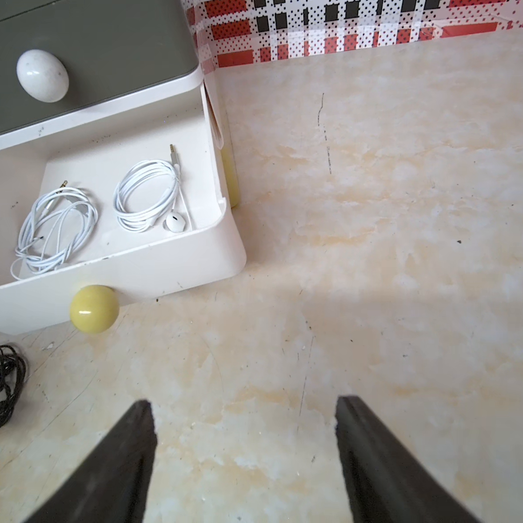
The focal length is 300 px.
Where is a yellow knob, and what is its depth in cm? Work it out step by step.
Location: (94, 309)
Edge pixels: (94, 285), (94, 333)
Apparent size = 333 - 285 = 48 px
True size ~ 2.8 cm
Distance from the camera = focal length * true size / apparent size = 300 * 2.8 / 48 = 17.5 cm
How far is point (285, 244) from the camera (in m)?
0.307
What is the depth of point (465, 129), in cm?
33.4
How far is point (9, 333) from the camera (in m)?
0.225
